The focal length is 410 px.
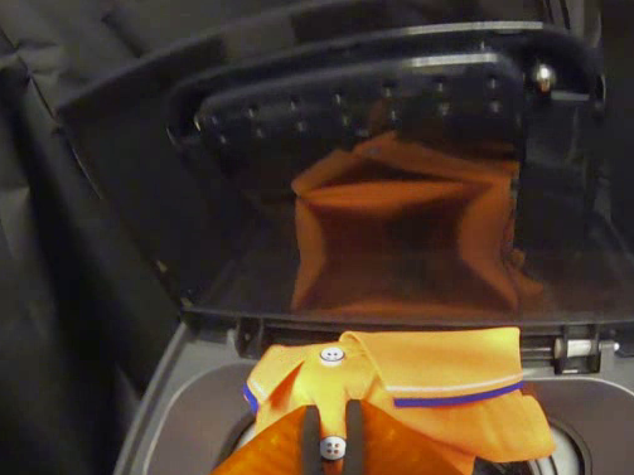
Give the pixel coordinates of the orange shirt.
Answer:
(397, 393)

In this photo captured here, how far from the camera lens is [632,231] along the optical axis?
16.8 cm

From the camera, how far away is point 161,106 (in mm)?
199

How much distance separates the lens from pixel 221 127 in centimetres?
19.8

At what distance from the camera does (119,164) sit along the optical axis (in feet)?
0.783

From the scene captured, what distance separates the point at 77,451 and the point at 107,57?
0.830 meters

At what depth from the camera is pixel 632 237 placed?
17.0cm

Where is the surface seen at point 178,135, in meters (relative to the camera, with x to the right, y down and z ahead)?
(-0.075, -0.064, 0.209)

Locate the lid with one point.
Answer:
(397, 154)

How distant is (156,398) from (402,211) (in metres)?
0.258

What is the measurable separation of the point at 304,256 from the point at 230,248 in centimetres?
5.2

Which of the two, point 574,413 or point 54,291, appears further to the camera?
point 54,291

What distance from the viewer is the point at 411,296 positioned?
0.808ft

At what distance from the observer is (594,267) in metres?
0.189

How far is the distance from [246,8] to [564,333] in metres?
0.552

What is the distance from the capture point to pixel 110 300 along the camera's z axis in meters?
0.723

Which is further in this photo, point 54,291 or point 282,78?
point 54,291

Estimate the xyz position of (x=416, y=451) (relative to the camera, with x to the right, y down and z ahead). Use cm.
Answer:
(2.8, 7.1, 10.2)

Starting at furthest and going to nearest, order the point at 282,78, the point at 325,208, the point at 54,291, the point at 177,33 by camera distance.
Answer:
the point at 54,291, the point at 177,33, the point at 325,208, the point at 282,78
